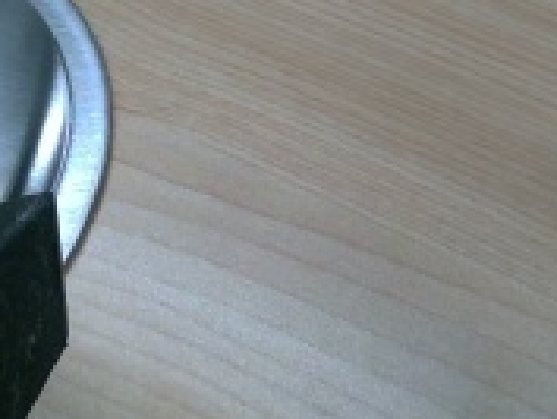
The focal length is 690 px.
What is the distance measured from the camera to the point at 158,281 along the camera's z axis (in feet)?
0.500

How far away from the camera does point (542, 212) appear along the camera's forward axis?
155 millimetres

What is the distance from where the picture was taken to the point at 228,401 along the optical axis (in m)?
0.141

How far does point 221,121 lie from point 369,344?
0.065 m

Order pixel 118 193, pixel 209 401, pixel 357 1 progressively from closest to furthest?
pixel 209 401 < pixel 118 193 < pixel 357 1

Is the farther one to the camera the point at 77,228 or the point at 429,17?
the point at 429,17

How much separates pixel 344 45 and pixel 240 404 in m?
0.093

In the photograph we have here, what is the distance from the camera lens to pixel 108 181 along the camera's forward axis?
0.536 feet

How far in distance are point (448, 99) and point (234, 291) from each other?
71mm

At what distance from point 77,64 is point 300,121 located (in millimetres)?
59

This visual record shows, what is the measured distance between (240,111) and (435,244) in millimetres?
57

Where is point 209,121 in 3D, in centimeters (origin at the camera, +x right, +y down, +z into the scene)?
(-1.7, -2.2, 16.9)

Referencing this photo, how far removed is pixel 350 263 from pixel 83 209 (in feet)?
0.205

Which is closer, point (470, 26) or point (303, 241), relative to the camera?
point (303, 241)

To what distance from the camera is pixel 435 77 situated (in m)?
0.171

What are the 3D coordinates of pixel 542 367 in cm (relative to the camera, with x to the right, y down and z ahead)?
(5.4, 3.2, 14.1)

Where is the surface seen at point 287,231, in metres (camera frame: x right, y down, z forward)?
(0.002, 0.005, 0.156)

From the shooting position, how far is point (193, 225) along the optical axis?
15.8 centimetres

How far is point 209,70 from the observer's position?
0.175 metres

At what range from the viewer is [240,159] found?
0.539ft

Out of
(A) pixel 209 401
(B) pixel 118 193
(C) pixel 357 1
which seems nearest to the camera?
(A) pixel 209 401

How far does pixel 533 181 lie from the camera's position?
0.158 meters

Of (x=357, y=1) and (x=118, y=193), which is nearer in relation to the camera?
(x=118, y=193)
